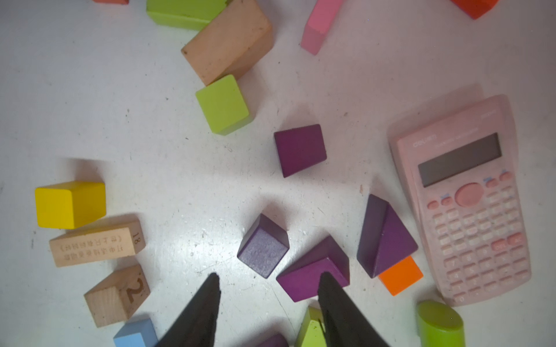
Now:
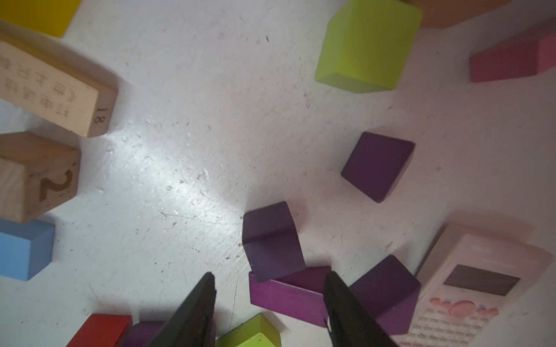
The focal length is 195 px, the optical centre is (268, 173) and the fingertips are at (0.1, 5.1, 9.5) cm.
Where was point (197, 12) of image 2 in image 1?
[149, 155]
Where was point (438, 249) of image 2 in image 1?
[398, 164]
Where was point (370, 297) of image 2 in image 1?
[371, 238]
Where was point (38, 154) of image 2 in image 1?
[120, 277]
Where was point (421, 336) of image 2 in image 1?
[457, 242]
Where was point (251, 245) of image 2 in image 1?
[242, 255]
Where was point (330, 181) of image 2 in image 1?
[279, 179]
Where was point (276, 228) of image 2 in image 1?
[251, 234]
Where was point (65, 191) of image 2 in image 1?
[142, 291]
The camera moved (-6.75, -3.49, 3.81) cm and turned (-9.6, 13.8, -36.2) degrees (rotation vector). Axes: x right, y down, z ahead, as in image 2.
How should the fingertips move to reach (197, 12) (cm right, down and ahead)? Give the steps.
Same point in image 1: (149, 155)
Lens distortion: small
Without the rotation = (149, 155) rotated by (9.6, -13.8, 36.2) degrees = (121, 13)
Shift in x = 121 - 197 = -76 px
Pixels from centre = 121 - 268 = -147 px
Depth = (focal length · move right - pixels from centre · move ahead) / shift = (195 · (-6.75) - (-147) · 3.81) / (-76) = (-1316.25 - (-560.07)) / (-76) = -756.18 / (-76) = 9.9 cm
Right of the camera ≈ -3.6 cm
Down from the camera ≈ -7.6 cm
Offset = (right, down, depth) - fingertips = (-3.6, -7.6, 9.9) - (0.1, 5.1, 9.5) = (-3.7, -12.7, 0.4) cm
Would the fingertips close on that exact spot? no
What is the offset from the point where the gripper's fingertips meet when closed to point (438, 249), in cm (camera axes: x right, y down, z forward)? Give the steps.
Same point in image 1: (398, 164)
Lens distortion: small
Without the rotation = (398, 164) rotated by (9.6, -13.8, 36.2) degrees = (333, 192)
Shift in x = 333 - 438 = -105 px
Pixels from centre = 333 - 268 = 65 px
Depth = (focal length · move right - pixels from centre · move ahead) / shift = (195 · (-6.75) - 65 · 3.81) / (-105) = (-1316.25 - 247.65) / (-105) = -1563.9 / (-105) = 14.9 cm
Right of the camera ≈ 13.0 cm
Down from the camera ≈ 5.5 cm
Offset = (right, down, depth) - fingertips = (13.0, 5.5, 14.9) - (0.1, 5.1, 9.5) = (12.9, 0.4, 5.4) cm
Would the fingertips close on that exact spot? no
